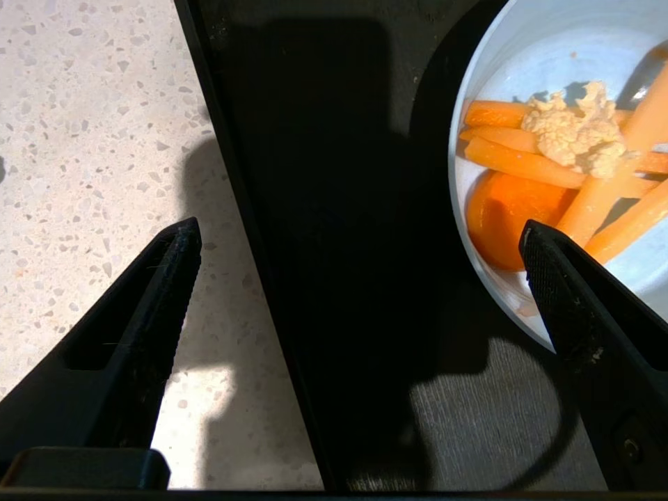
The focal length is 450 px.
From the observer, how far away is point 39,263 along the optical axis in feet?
0.583

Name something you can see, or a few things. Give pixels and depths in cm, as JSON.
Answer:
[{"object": "tray", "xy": [351, 209], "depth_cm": 17.1}, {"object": "scraps", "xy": [575, 160], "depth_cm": 14.3}]

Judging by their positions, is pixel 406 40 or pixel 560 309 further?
pixel 406 40

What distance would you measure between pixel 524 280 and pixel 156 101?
0.151m

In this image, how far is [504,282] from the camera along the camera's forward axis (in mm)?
152

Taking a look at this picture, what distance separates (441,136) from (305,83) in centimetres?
5.4

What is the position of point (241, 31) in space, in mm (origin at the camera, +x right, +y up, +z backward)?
(-34, 80, -165)

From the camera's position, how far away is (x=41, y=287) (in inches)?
7.02

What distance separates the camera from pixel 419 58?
0.545 ft

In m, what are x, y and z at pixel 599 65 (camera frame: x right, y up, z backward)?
(0.088, 0.061, -0.151)

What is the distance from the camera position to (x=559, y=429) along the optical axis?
7.06 inches

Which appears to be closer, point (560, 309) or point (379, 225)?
point (560, 309)

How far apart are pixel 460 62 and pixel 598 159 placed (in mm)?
60

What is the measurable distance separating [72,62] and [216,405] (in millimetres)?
146

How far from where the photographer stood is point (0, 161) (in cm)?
17.4

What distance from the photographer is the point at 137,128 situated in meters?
0.174

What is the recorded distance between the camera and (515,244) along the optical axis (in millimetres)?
151
